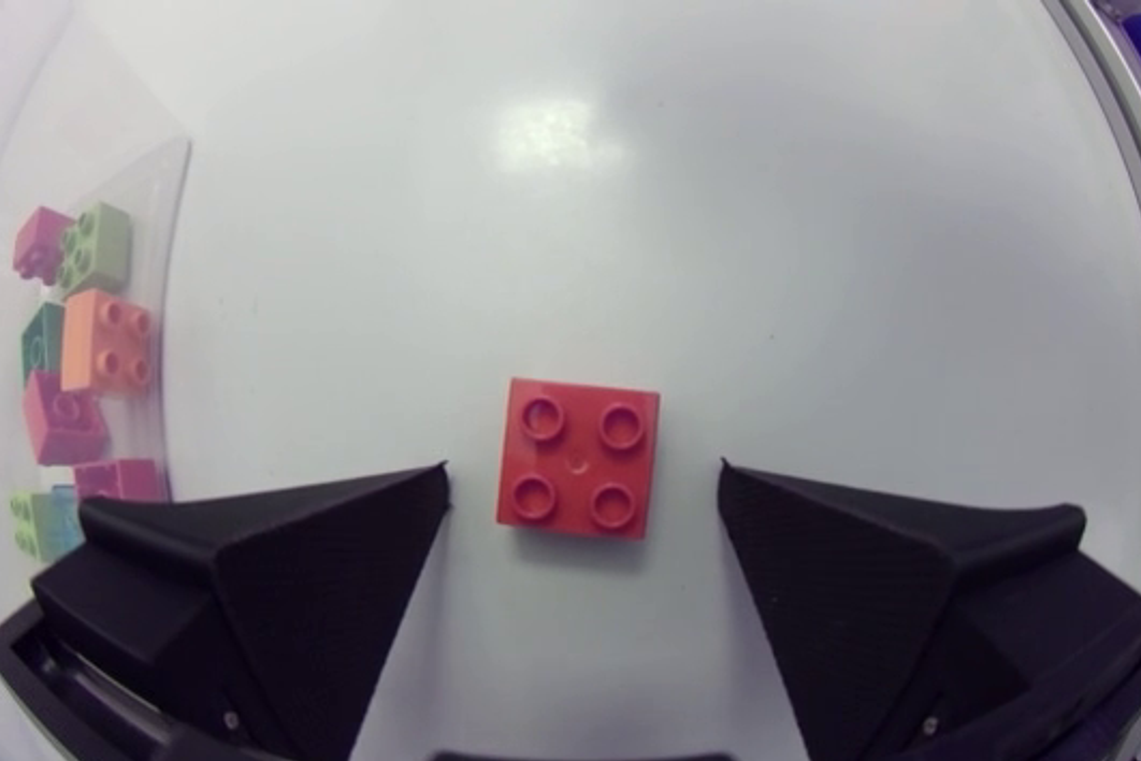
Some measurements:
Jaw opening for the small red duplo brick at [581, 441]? Probably around 3.1 cm.
